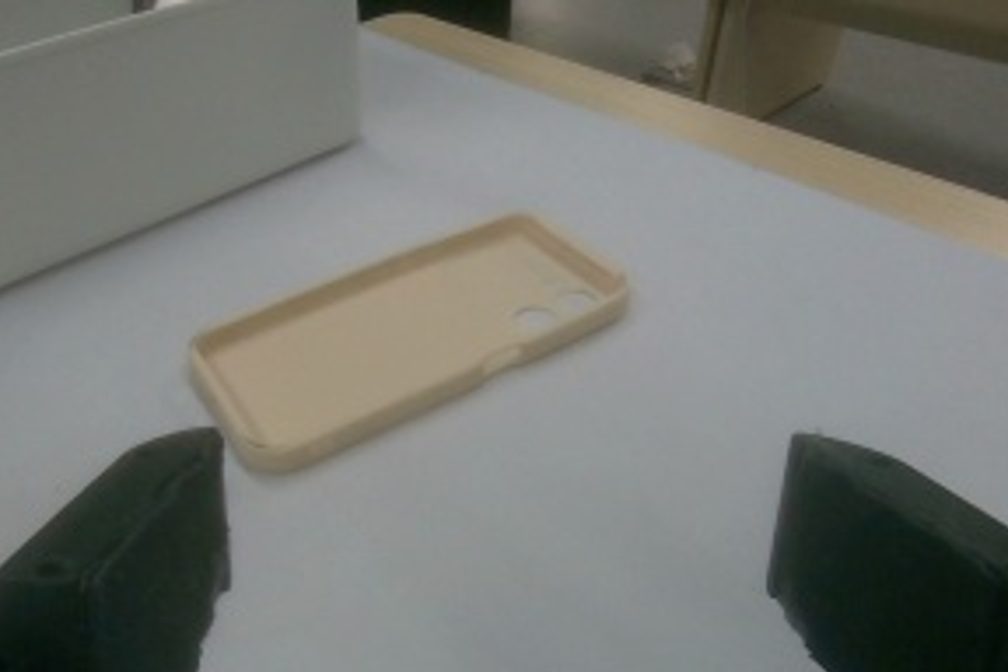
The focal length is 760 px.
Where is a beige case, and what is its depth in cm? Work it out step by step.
Position in the image: (334, 362)
Opposite edges: (215, 414), (599, 260)
Size in the image = √((599 - 215)² + (414 - 260)²) = 414 px
Real size ≈ 17.1 cm
Distance = focal length × real size / size in the image = 760 × 17.1 / 414 = 31.4 cm
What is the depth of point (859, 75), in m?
2.148
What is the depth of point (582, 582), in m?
0.223
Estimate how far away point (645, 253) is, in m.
0.341
